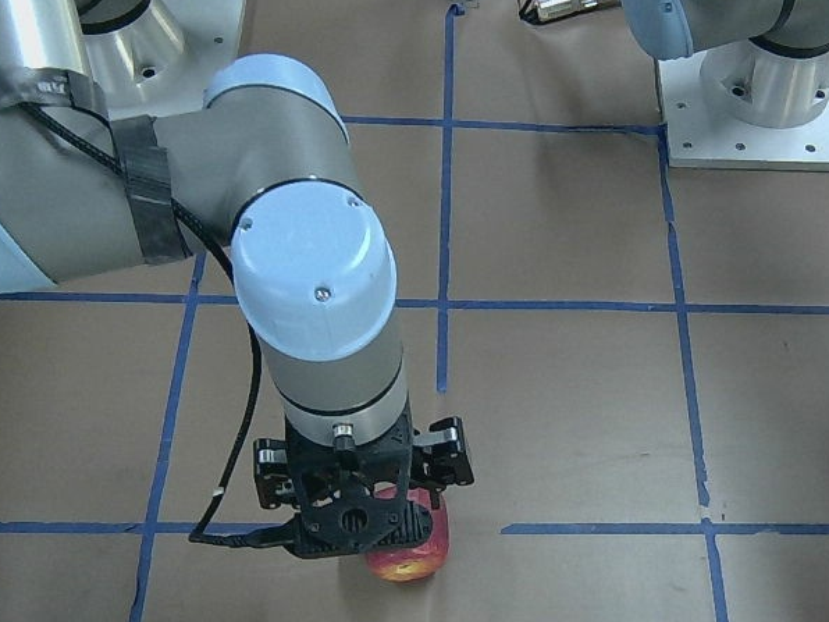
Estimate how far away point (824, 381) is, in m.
0.949
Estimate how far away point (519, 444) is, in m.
0.898
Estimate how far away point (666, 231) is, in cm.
103.3
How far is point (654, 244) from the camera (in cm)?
102.5
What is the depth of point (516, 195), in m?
1.046
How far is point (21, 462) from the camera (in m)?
0.867
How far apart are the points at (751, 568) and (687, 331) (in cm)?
25.2
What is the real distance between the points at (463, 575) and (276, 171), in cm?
43.2
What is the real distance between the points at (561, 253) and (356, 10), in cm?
42.8
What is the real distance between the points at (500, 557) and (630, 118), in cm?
54.5
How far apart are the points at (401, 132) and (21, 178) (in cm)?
63.0
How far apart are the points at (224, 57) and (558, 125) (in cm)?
39.1
